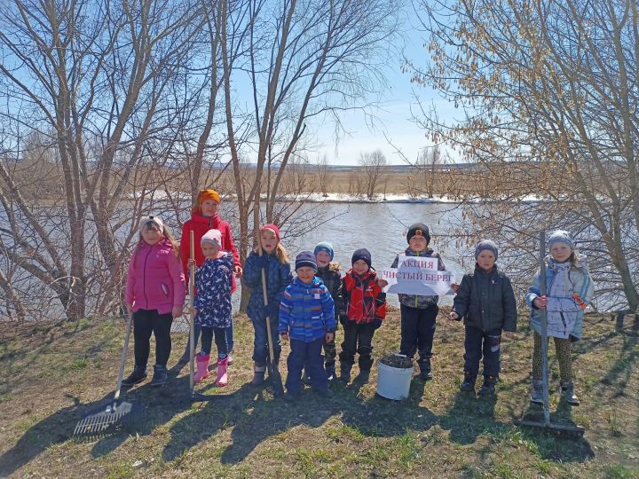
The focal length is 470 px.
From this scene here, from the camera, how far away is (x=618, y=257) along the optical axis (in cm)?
704

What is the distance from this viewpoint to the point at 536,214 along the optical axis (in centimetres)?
734

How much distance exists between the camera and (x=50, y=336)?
6195 millimetres

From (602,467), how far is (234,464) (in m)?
2.62

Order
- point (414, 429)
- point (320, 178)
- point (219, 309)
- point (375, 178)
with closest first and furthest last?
1. point (414, 429)
2. point (219, 309)
3. point (320, 178)
4. point (375, 178)

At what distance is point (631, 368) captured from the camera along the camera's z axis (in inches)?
198

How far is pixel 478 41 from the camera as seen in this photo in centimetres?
669

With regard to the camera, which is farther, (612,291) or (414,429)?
(612,291)

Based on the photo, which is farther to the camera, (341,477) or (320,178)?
(320,178)

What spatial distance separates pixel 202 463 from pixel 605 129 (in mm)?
6957

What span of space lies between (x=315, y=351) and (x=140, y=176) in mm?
4905

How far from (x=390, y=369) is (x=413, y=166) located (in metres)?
3.86

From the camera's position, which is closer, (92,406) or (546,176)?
(92,406)

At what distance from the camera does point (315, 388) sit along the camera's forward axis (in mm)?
4520

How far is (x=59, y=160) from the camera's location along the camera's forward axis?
25.6 ft

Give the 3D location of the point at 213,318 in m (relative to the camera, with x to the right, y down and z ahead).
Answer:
(-1.06, 0.80, 4.69)

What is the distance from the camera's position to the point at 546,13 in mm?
6516

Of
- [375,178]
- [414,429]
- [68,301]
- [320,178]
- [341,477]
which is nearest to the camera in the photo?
[341,477]

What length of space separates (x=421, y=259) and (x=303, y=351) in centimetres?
150

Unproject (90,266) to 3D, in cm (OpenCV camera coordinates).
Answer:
(-381, 45, 781)

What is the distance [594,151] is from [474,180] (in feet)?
5.60

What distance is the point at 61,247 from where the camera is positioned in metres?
7.44

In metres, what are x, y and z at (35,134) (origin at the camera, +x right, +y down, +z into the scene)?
(-4.39, -1.62, 7.22)
